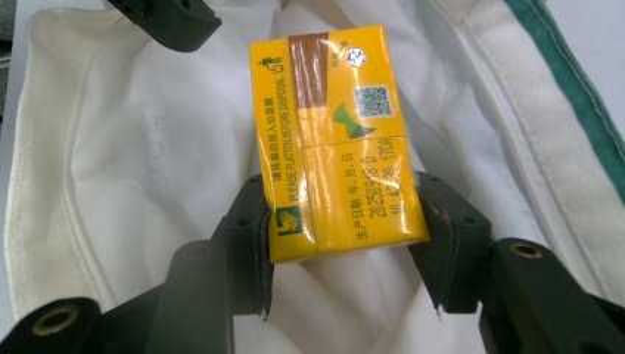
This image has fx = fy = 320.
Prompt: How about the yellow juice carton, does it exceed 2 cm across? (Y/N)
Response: Y

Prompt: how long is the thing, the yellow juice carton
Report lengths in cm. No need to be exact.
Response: approximately 6 cm

